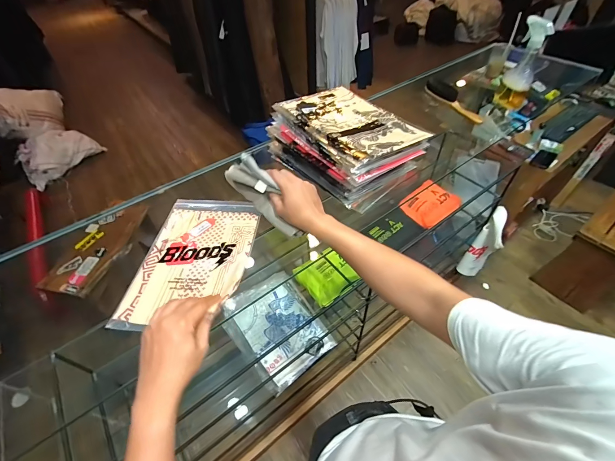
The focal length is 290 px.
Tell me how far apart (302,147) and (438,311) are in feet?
1.391

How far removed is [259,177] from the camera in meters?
0.547

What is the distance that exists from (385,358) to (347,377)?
22.0 centimetres

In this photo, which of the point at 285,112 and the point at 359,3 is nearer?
the point at 285,112

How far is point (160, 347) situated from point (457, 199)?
4.647 feet

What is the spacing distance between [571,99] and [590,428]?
6.339 feet

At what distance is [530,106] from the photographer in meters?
1.491

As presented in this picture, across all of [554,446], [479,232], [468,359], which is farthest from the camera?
[479,232]

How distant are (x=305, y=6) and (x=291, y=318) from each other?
2354 millimetres

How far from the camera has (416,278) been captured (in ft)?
1.505

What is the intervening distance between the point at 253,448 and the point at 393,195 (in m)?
1.375

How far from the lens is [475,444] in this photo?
0.250 meters

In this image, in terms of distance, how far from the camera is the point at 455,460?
245mm

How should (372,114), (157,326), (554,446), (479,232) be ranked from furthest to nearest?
(479,232) → (372,114) → (157,326) → (554,446)

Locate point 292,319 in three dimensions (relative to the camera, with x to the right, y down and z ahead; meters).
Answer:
(-0.054, 0.318, 1.051)

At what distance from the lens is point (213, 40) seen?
2.389 meters

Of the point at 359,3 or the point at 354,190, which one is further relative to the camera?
the point at 359,3

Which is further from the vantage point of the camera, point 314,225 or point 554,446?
point 314,225

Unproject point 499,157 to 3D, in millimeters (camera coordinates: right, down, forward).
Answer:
(900, -345, 1379)

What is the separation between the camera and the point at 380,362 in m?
1.497

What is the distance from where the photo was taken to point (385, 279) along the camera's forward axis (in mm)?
478

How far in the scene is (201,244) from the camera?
0.571 metres

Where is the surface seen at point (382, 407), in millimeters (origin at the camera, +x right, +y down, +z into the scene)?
(148, 349, 580)
